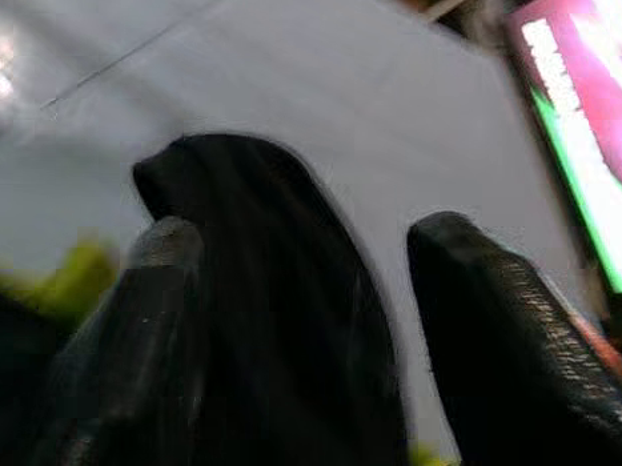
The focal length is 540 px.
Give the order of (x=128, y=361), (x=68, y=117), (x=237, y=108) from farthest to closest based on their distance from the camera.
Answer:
1. (x=237, y=108)
2. (x=68, y=117)
3. (x=128, y=361)

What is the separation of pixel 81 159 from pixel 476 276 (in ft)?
0.544

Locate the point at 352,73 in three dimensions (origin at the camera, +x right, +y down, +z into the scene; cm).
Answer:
(2.9, -11.1, 37.2)

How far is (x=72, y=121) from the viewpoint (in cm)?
19.6

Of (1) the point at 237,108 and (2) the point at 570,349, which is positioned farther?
(1) the point at 237,108

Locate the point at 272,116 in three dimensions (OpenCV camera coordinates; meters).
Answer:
(-0.021, -0.063, 0.288)

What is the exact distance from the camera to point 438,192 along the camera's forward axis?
1.368ft

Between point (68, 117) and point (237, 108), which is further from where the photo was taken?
point (237, 108)

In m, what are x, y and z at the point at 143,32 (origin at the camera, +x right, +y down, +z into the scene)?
(-0.077, -0.092, 0.235)

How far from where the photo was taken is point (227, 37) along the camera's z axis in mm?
279

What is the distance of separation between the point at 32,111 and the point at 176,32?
9.2 centimetres

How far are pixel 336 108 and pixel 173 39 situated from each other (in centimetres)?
12.5

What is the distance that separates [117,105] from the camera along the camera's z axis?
0.697 feet

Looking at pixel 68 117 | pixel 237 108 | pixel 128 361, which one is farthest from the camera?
pixel 237 108

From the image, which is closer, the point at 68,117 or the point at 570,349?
the point at 570,349

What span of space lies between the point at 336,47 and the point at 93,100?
0.672ft

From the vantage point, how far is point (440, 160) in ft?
1.433

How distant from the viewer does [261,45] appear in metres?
0.301

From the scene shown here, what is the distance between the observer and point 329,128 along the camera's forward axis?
32.9 cm

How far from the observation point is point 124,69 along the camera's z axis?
8.70 inches

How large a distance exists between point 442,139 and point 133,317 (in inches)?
16.61

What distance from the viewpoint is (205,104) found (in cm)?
25.0

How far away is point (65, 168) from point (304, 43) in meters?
0.196
